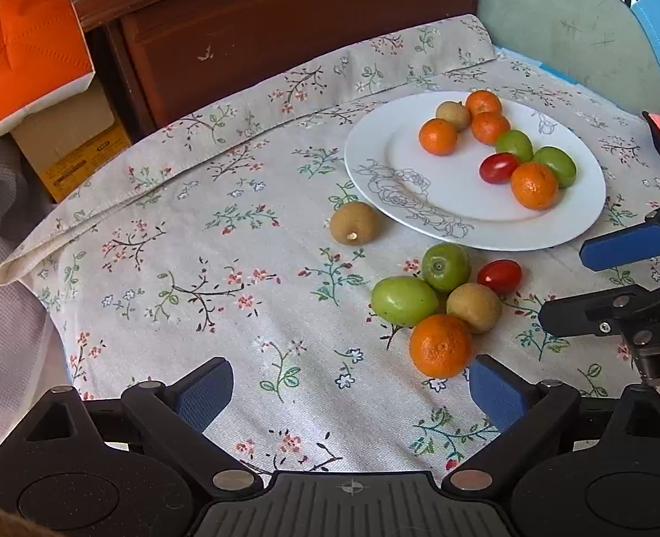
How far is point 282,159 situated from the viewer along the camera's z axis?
1.081 ft

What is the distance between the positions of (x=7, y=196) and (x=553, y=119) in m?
0.59

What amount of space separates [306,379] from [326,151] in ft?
0.65

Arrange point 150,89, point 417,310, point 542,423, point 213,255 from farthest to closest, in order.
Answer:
1. point 150,89
2. point 213,255
3. point 417,310
4. point 542,423

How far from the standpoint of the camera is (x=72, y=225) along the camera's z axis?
0.29 meters

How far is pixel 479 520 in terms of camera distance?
48mm

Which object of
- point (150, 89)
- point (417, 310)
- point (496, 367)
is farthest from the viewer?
point (150, 89)

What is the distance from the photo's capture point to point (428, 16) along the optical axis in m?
0.42

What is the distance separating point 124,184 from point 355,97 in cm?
23.9

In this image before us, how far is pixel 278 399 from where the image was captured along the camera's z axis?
20.2 cm

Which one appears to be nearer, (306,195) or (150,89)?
(306,195)

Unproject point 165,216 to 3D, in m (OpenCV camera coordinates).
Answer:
(-0.130, -0.040, 0.300)

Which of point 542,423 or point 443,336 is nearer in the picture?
point 542,423

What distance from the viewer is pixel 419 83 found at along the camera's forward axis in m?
0.40

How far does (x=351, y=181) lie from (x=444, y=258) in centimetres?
11.4

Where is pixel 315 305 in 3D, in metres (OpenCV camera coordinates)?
(-0.008, 0.021, 0.236)

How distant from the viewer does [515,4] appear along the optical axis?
1.354 feet

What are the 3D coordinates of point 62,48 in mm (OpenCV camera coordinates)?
(-274, -218, 299)

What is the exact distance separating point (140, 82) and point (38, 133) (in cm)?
17.0

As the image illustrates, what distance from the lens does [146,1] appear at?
24.7 cm

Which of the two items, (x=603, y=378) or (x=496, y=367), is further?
(x=603, y=378)

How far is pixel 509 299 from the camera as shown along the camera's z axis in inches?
8.71

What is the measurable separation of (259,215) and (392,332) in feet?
0.42
